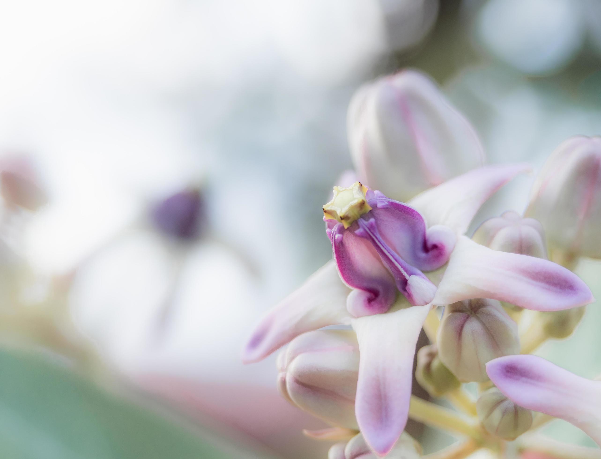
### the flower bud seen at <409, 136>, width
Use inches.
0.6 inches.

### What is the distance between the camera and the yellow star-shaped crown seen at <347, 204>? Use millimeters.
96 millimeters.

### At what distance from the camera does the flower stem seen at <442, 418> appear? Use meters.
0.106 meters.

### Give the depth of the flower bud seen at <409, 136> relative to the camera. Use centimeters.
11.4 centimeters.

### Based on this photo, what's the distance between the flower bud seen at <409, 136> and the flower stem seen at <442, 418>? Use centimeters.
3.6 centimeters.

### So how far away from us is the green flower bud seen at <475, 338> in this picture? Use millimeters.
96 millimeters.

